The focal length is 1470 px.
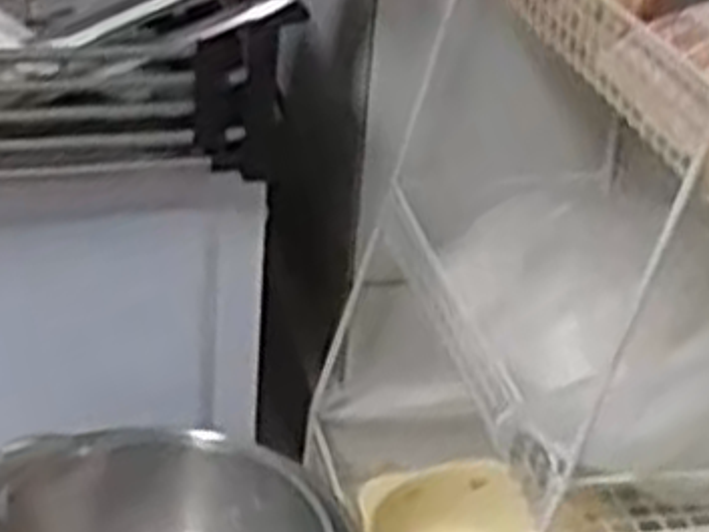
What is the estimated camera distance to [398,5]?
87.2cm

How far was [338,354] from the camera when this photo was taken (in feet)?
3.144

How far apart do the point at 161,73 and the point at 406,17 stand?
0.562ft

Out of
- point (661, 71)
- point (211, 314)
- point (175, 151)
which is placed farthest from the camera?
point (211, 314)

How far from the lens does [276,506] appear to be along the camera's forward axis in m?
0.855

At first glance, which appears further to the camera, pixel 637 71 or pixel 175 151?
pixel 175 151

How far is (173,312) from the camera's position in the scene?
0.898 m

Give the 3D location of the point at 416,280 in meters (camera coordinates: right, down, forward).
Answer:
(0.039, 0.009, 0.939)

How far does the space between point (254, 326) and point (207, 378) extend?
5.8cm

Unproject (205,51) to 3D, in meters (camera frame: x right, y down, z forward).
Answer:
(-0.077, -0.111, 0.761)

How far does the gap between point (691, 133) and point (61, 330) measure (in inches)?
17.64

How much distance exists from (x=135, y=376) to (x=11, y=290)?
0.116 m

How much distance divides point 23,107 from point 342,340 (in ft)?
0.939

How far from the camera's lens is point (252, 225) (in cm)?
84.0

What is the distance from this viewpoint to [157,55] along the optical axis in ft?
2.522

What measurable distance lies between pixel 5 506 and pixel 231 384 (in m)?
0.198

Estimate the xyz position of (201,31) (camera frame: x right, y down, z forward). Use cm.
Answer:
(-8.1, -12.4, 77.9)

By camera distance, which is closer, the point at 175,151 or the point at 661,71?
the point at 661,71

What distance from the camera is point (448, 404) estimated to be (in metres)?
0.970

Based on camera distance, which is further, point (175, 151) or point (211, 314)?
point (211, 314)

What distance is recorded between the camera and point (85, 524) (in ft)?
2.740

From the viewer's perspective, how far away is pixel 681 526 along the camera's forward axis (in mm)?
684

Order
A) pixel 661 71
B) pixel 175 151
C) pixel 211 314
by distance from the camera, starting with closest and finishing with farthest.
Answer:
pixel 661 71 → pixel 175 151 → pixel 211 314
